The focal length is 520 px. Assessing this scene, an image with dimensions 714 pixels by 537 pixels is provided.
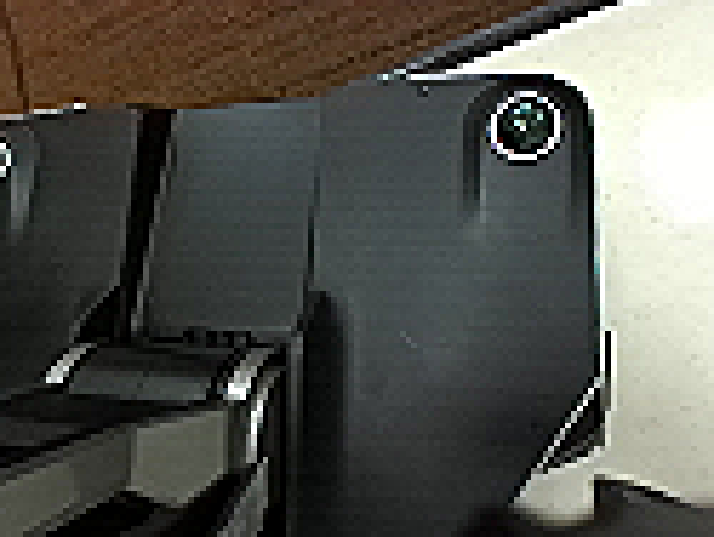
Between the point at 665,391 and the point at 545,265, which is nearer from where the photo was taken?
the point at 545,265

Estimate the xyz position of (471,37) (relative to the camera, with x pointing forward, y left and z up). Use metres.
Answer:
(0.673, -0.149, 0.302)

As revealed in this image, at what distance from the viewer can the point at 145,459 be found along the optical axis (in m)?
0.274

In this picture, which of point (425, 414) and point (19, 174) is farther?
point (19, 174)

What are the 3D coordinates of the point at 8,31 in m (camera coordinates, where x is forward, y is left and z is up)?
(0.915, 0.622, 0.425)

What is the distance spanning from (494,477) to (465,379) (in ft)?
0.247

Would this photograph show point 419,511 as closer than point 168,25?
Yes

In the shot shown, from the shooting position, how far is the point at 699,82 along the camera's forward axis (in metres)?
0.651

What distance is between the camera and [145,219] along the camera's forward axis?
1.718 feet

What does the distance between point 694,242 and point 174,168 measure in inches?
24.47

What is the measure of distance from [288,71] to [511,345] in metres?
0.533

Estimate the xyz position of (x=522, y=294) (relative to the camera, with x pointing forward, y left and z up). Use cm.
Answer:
(41.4, -13.2, -2.1)

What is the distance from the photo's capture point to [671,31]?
65.6cm

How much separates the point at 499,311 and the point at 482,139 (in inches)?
5.63

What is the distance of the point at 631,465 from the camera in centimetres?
62.7

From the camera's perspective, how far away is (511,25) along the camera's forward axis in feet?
2.166

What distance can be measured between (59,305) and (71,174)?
136 mm

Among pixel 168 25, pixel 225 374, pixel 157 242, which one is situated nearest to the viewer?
pixel 225 374

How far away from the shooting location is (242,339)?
1.583 feet

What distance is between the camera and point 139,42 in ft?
2.713

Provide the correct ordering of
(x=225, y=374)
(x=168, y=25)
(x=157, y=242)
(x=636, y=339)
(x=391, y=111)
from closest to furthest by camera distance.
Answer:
(x=225, y=374), (x=391, y=111), (x=157, y=242), (x=636, y=339), (x=168, y=25)

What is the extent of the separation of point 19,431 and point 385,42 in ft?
2.036

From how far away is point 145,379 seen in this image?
371 mm
